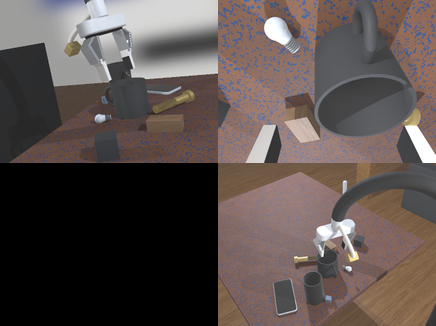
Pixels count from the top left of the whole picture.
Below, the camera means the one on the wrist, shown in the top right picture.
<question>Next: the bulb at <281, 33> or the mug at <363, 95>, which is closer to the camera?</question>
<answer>the bulb</answer>
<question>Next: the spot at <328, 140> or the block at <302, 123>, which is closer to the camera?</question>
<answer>the block at <302, 123></answer>
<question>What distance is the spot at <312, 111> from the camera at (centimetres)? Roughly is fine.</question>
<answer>around 28 centimetres</answer>
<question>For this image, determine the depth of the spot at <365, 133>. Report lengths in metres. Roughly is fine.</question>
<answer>around 0.18 metres</answer>
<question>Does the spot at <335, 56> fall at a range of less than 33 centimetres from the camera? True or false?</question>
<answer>true</answer>
